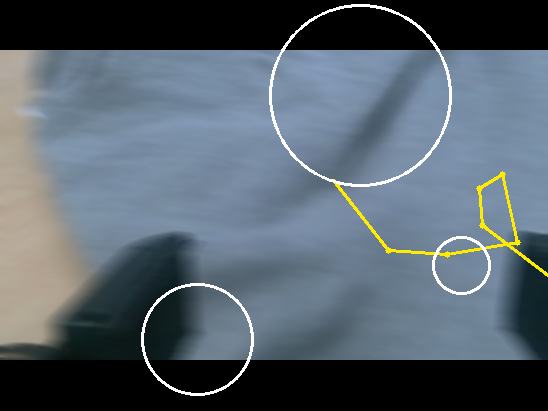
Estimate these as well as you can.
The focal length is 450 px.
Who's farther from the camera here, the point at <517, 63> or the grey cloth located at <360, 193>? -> the point at <517, 63>
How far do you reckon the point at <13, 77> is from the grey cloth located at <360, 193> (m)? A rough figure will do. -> 0.21 m
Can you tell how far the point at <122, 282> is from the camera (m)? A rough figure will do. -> 0.08 m
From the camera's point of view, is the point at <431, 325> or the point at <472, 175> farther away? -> the point at <472, 175>
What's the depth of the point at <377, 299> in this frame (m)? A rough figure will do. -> 0.17 m
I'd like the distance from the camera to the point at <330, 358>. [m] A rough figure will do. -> 0.15 m
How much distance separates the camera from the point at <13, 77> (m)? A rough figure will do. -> 0.27 m
